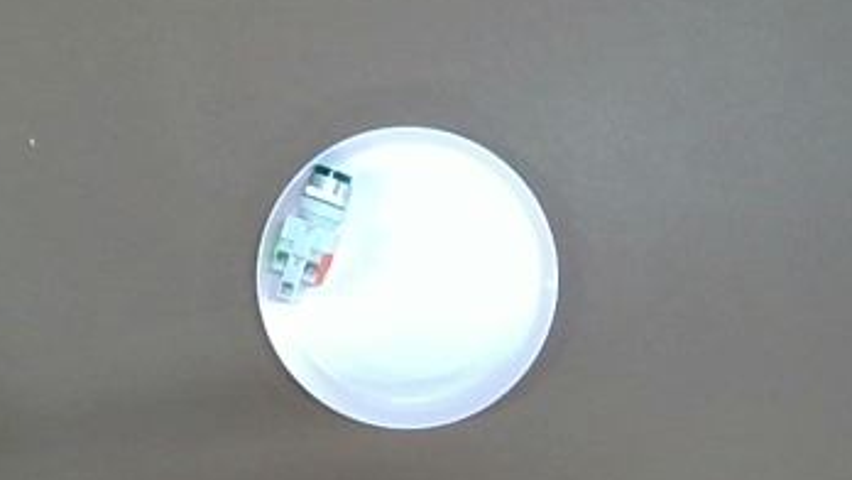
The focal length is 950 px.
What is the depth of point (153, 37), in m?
0.584
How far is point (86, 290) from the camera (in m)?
0.600
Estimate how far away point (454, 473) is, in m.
0.608
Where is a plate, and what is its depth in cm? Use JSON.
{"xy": [427, 317], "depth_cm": 59.6}
